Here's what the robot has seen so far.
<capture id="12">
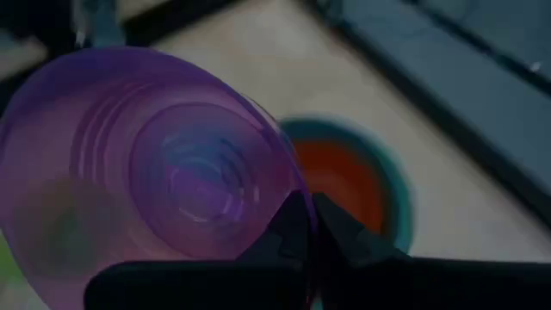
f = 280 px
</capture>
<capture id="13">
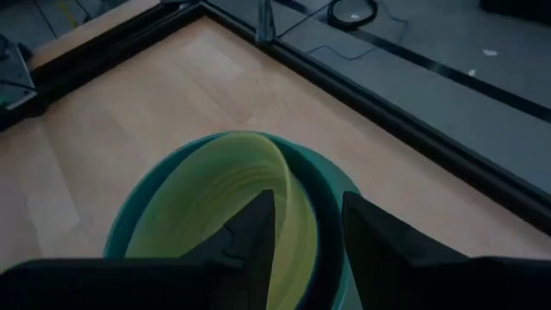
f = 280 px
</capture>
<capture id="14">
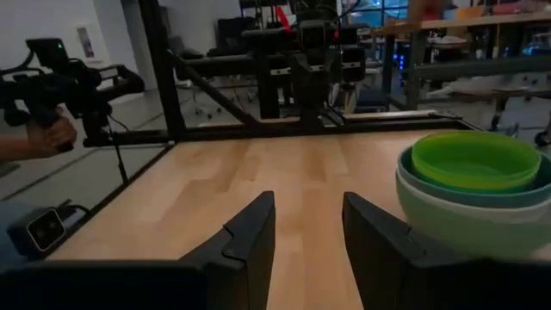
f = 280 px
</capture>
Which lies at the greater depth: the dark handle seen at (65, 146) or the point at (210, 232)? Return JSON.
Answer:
{"answer": "dark handle seen at (65, 146)"}
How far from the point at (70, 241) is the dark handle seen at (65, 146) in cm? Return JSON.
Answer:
{"answer_cm": 24.4}
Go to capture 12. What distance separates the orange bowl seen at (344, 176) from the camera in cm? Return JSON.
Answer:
{"answer_cm": 24.2}
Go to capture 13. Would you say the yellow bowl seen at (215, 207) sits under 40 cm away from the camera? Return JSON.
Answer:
{"answer": true}
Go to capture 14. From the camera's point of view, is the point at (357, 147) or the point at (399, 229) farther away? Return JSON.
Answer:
{"answer": "point at (357, 147)"}
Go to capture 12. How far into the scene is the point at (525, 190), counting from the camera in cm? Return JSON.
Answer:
{"answer_cm": 27.2}
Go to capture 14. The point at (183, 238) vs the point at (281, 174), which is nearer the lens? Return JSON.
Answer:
{"answer": "point at (183, 238)"}
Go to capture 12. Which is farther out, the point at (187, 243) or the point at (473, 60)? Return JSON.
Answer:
{"answer": "point at (473, 60)"}
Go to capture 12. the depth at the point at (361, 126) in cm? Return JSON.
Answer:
{"answer_cm": 34.8}
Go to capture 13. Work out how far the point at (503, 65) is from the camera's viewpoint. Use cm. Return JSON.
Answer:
{"answer_cm": 131.9}
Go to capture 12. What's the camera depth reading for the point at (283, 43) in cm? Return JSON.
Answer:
{"answer_cm": 43.6}
